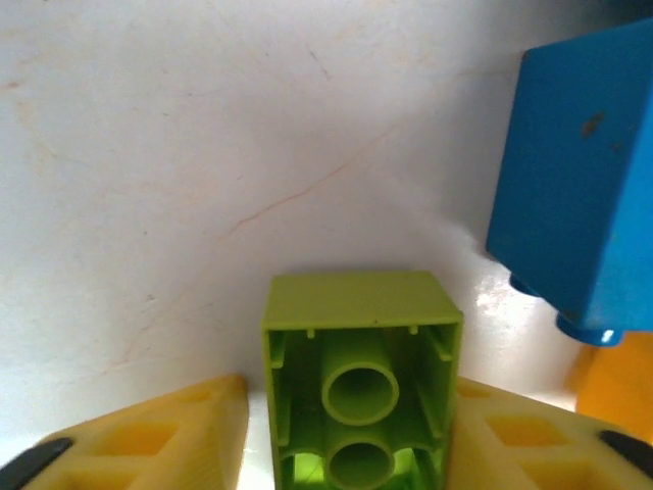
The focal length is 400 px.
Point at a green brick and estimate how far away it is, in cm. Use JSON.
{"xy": [357, 295], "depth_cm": 7.2}
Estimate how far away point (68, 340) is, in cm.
8.5
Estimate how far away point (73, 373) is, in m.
0.088
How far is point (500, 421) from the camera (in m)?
0.070
